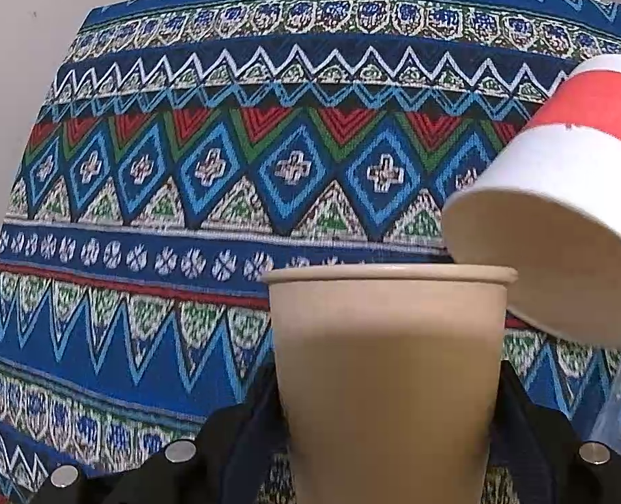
Query: Does the patterned tablecloth at (198, 192) appear deeper in the image than the red-banded cup at (580, 213)?
Result: yes
Query: Does the surface at (487, 77) appear deeper in the image than the surface at (396, 394)?
Result: yes
Query: Does the plain brown paper cup at (389, 410) appear deeper in the image than the surface at (104, 314)?
Result: no
Query: Does the surface at (559, 439) appear deeper in the image than the surface at (461, 133)?
Result: no
